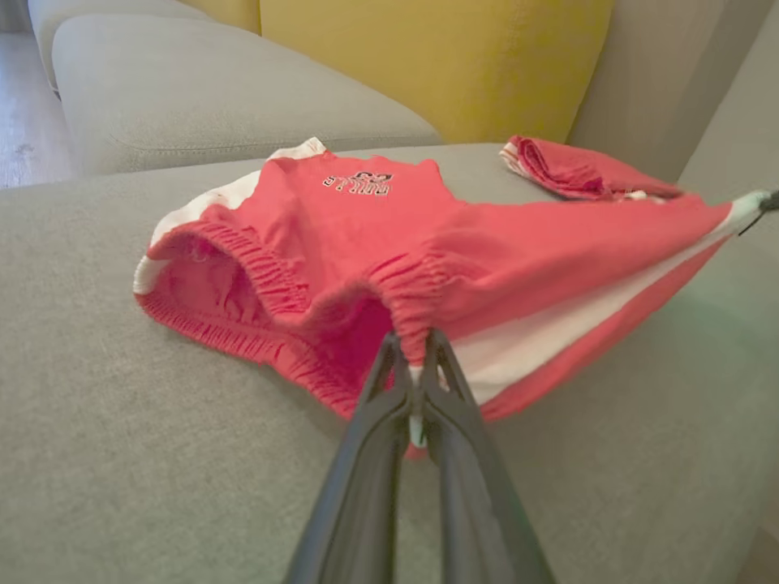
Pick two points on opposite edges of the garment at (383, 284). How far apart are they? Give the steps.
True size ≈ 21.2 cm
Edges: (147, 252), (640, 319)
Apparent size = √((640 − 147)² + (319 − 252)²) = 498 px
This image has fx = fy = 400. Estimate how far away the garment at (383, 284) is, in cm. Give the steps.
Depth = focal length × true size / apparent size = 400 × 21.2 / 498 = 17.0 cm
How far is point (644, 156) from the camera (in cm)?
83.8
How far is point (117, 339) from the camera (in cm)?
18.3
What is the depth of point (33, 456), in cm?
13.9
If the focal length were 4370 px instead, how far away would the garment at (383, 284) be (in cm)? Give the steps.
Depth = focal length × true size / apparent size = 4370 × 21.2 / 498 = 186.0 cm
